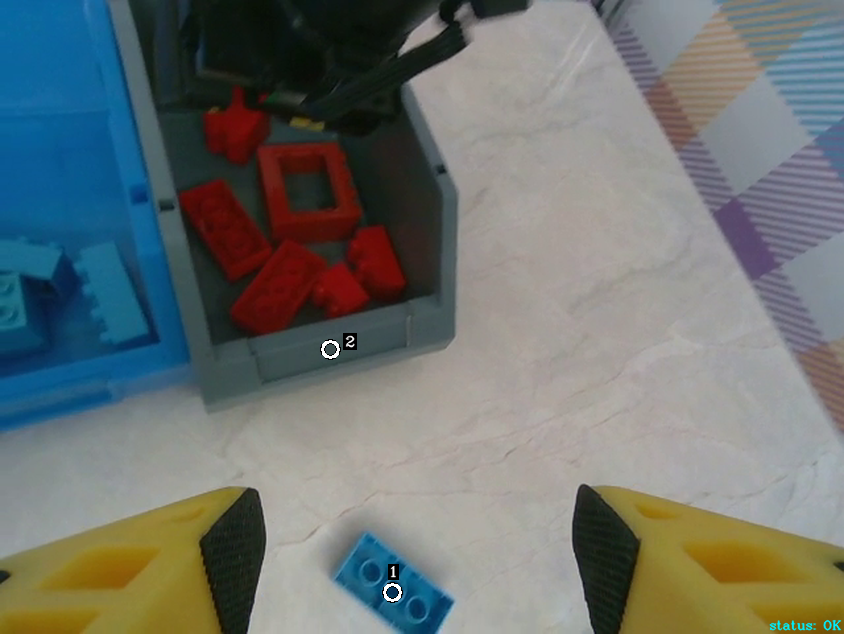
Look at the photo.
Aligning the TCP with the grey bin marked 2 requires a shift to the left.
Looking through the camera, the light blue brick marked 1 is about 28 cm away.
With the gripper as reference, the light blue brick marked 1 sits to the left.
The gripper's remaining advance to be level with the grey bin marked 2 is 19 cm.
